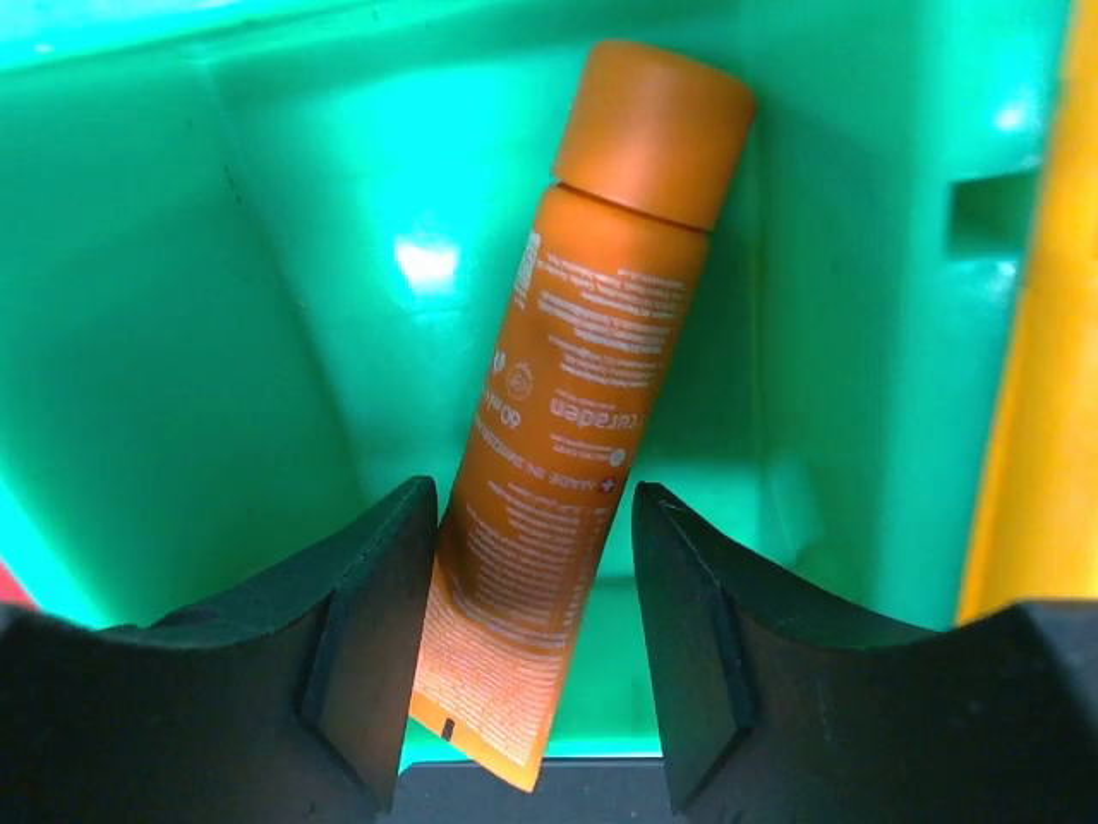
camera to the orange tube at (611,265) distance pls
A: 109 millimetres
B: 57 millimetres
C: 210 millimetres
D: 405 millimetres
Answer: A: 109 millimetres
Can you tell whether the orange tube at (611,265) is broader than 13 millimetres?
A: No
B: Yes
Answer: B: Yes
